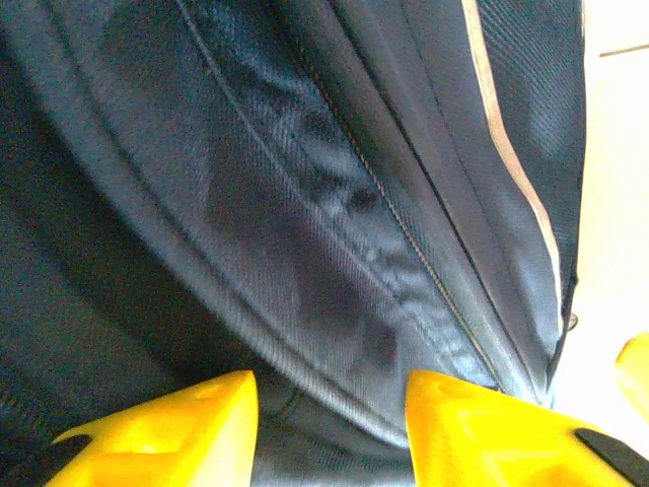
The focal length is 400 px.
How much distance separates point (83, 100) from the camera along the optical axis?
0.063 m

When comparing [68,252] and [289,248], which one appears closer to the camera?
[68,252]

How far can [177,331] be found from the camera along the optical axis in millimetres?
82

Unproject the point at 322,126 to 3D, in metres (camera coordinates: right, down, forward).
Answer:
(0.000, -0.026, 0.090)

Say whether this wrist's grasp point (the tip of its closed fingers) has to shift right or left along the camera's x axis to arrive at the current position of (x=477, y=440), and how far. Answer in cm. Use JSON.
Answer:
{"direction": "right", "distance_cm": 2.2}

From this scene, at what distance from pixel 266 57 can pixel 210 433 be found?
7.0 centimetres

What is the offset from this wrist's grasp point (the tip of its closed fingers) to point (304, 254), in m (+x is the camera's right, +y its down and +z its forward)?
(-0.006, -0.032, 0.002)

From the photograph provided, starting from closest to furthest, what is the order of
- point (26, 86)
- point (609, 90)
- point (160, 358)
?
point (26, 86)
point (160, 358)
point (609, 90)

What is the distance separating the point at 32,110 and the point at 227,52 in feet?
0.114

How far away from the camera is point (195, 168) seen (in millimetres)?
76

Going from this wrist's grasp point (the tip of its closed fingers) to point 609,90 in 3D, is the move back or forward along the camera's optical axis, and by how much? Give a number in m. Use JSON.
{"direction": "forward", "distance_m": 0.553}

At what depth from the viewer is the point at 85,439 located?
63 mm

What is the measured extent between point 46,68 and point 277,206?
4.7 cm

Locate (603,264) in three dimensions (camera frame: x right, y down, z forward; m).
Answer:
(0.443, 0.034, 0.627)

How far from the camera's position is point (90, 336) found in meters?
0.073

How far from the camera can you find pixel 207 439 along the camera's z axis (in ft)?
0.205

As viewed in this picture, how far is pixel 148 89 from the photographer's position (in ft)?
0.226

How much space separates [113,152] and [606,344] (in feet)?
2.436

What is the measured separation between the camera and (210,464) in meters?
0.061

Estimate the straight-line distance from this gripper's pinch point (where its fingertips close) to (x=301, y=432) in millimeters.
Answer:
21

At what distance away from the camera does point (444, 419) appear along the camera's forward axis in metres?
0.068

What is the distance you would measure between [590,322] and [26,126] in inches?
29.56

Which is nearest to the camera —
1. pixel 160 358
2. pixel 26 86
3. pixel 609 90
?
pixel 26 86

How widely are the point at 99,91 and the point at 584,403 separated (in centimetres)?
76.8

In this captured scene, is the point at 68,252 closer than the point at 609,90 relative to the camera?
Yes

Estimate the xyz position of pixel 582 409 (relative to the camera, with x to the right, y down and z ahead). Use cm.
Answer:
(40.7, 26.3, 62.4)

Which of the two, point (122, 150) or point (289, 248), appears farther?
point (289, 248)
